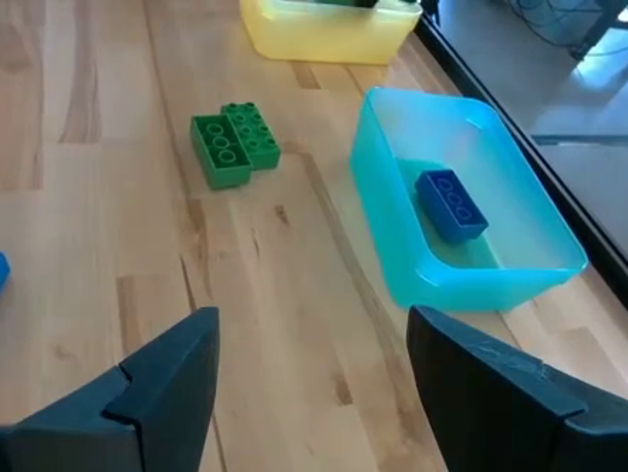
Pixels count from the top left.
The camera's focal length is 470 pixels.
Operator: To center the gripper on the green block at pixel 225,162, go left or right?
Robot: Left.
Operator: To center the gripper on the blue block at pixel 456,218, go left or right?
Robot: Right.
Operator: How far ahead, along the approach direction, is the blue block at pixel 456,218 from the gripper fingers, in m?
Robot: ~0.263 m.
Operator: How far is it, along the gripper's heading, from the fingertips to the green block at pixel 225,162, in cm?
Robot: ~26.0 cm.
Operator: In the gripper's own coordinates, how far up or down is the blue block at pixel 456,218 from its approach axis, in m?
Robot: 0.049 m down.
